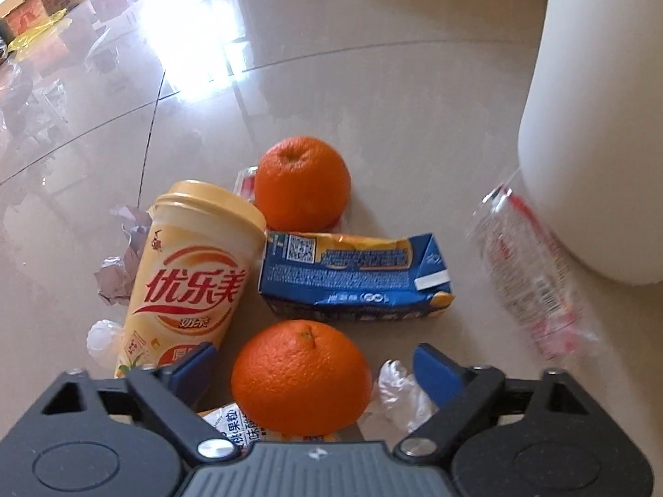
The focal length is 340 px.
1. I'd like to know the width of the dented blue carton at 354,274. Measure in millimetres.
52 millimetres or so.
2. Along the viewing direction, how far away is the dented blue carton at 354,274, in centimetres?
Around 20.2 centimetres.
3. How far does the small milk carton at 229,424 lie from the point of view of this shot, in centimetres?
Close to 15.1 centimetres.
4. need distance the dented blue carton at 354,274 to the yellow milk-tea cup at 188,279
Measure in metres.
Approximately 0.096 metres.
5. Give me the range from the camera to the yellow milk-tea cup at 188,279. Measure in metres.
The depth is 0.176 metres.
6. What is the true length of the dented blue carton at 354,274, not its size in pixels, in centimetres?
I'd say 11.3 centimetres.
